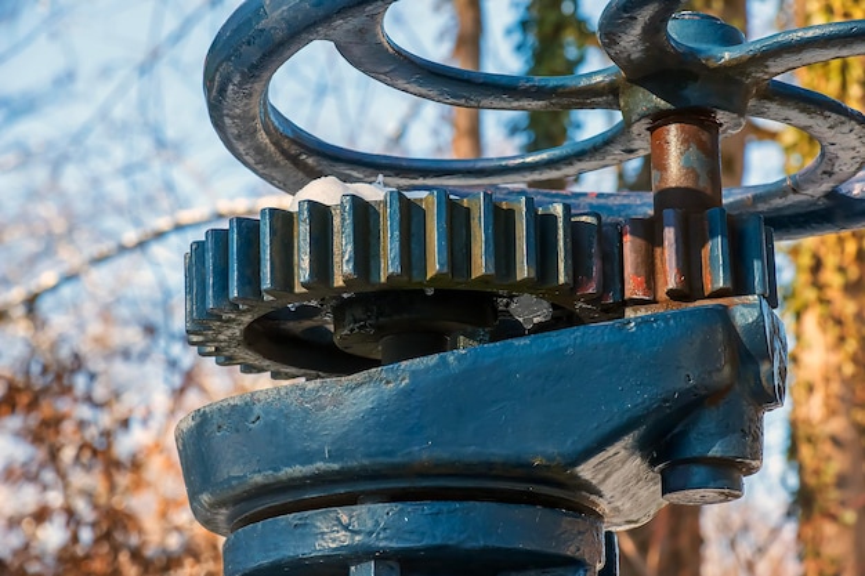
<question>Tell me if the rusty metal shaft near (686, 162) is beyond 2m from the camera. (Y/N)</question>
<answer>N</answer>
